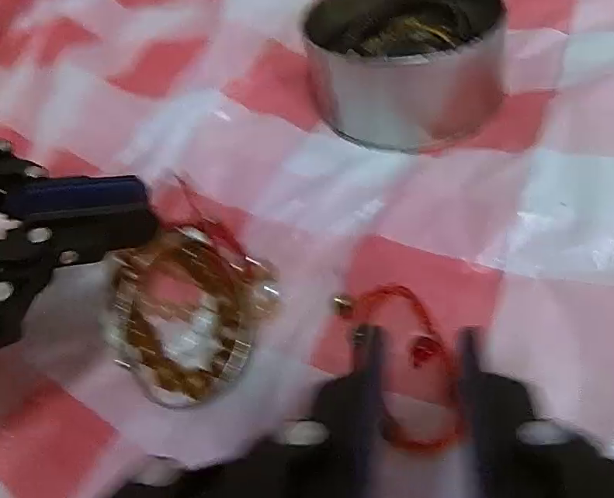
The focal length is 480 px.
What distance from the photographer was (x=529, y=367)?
0.13m

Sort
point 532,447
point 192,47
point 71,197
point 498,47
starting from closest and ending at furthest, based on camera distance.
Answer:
1. point 532,447
2. point 71,197
3. point 498,47
4. point 192,47

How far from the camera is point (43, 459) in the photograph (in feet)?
0.53

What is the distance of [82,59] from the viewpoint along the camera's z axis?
0.30 metres

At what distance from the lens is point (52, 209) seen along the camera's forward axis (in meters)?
0.15

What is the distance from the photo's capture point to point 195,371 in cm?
17.0

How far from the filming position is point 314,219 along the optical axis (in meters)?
0.19

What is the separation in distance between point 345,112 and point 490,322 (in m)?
0.12

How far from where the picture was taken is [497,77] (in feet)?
0.63

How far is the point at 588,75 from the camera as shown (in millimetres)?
188

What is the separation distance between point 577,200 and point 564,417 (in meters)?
0.08

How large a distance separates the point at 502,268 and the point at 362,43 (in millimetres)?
154

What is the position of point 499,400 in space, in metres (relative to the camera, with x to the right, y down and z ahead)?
(0.037, 0.031, 0.087)

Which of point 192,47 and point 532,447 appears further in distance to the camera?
point 192,47

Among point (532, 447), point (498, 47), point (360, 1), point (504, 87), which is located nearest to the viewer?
point (532, 447)

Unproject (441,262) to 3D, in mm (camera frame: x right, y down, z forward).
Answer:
(47, 5, 162)

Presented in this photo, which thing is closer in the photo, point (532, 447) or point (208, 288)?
point (532, 447)

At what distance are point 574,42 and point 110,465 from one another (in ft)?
0.96

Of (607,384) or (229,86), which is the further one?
(229,86)

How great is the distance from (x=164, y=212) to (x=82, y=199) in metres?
0.06

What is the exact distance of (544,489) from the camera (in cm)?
6.4

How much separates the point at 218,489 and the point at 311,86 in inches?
8.45

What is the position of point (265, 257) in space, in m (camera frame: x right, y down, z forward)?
(-0.017, 0.004, 0.190)
